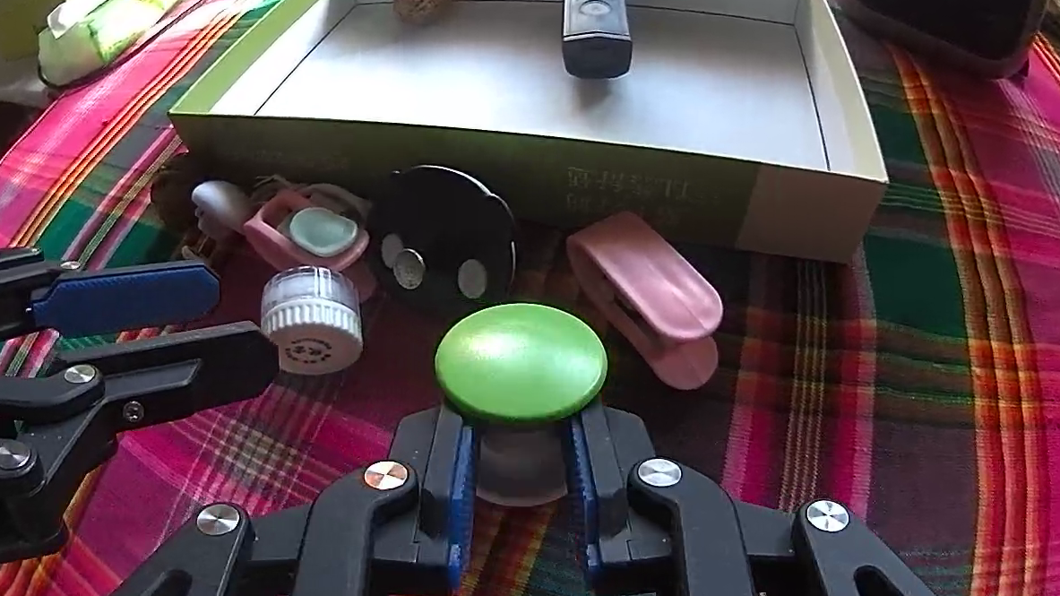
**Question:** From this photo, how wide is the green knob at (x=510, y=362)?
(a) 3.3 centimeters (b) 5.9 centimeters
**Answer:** (a)

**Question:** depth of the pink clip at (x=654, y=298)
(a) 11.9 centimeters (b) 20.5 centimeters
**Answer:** (a)

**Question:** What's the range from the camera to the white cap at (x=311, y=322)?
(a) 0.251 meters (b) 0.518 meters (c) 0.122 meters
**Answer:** (c)

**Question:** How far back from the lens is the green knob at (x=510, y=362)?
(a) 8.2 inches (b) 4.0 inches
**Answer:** (b)

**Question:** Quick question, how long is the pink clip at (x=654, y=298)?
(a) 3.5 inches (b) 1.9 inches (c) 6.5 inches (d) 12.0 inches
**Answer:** (b)

